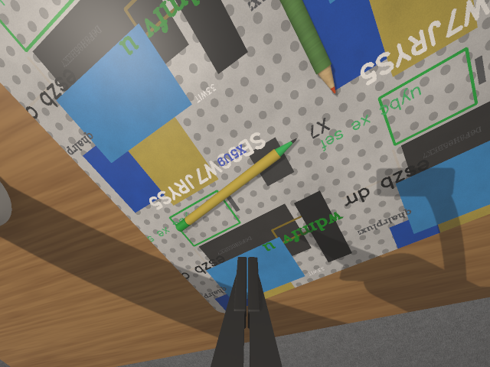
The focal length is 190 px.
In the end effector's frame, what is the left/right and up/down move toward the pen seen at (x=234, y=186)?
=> Translate 1.2 centimeters left and 2.5 centimeters up.
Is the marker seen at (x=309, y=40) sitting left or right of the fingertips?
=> Right, that's it.
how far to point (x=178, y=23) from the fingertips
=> Estimated at 17.4 centimeters.
